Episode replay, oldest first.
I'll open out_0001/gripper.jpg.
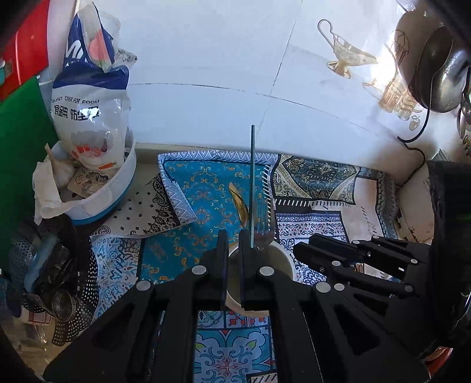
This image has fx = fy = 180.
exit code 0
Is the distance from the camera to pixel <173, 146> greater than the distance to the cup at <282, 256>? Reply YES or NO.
YES
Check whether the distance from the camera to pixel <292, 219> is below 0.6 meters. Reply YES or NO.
YES
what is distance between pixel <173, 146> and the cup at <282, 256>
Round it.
0.27 meters
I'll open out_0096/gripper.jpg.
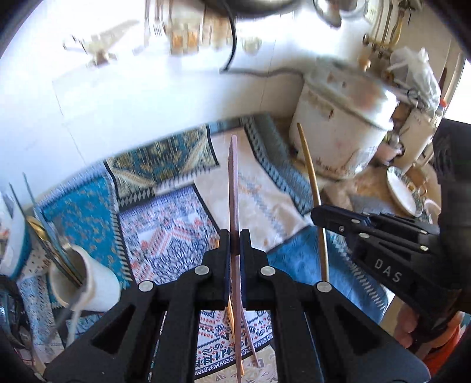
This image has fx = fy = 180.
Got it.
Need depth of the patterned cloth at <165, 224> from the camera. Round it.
0.31 meters
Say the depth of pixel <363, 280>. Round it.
0.26 meters
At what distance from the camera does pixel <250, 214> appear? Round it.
0.34 meters
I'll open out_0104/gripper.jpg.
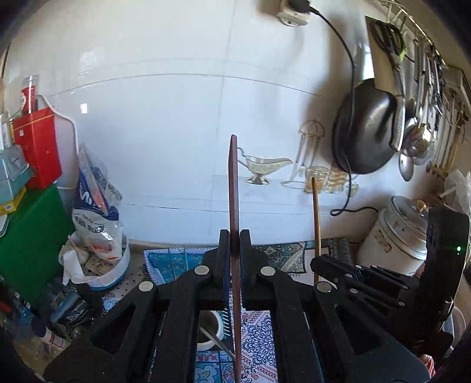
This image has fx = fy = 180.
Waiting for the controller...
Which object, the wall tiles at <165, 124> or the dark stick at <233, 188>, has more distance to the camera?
the wall tiles
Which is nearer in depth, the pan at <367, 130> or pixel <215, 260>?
pixel <215, 260>
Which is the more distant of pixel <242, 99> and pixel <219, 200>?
pixel <219, 200>
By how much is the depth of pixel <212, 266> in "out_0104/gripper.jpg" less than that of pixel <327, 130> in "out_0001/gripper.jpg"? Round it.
0.23 meters
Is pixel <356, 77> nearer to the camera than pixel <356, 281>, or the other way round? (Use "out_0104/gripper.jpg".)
pixel <356, 281>
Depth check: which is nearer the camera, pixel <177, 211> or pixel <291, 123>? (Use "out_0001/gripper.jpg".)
pixel <177, 211>
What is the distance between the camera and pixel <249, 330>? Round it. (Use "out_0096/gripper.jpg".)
0.21 meters
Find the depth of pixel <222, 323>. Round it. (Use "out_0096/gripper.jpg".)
0.22 meters
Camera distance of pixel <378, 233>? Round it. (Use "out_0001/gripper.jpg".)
0.35 meters
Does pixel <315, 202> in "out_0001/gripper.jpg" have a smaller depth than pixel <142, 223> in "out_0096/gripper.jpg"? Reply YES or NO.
NO
